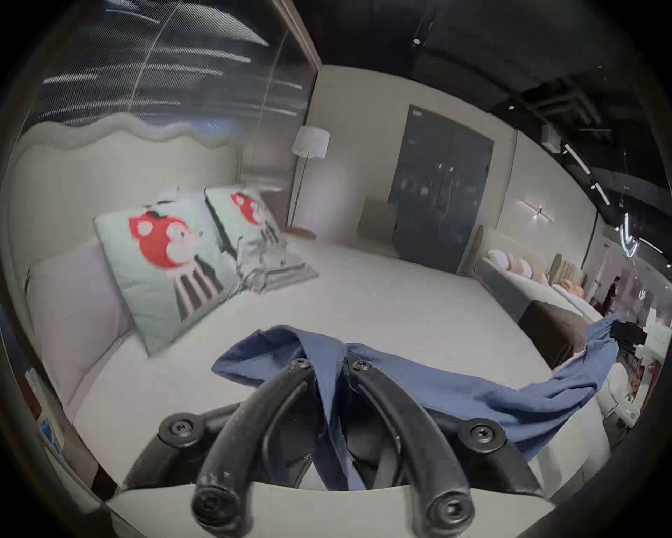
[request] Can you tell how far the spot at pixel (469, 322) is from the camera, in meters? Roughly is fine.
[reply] About 0.77 meters.
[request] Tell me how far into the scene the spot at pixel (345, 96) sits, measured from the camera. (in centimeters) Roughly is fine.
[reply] 211 centimeters, roughly.
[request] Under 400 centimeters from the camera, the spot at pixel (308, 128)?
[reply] Yes
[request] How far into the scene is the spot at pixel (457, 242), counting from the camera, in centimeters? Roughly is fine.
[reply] I'd say 273 centimeters.
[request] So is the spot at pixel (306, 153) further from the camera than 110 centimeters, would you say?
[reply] Yes
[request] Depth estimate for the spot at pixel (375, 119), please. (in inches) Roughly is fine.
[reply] 87 inches from the camera.
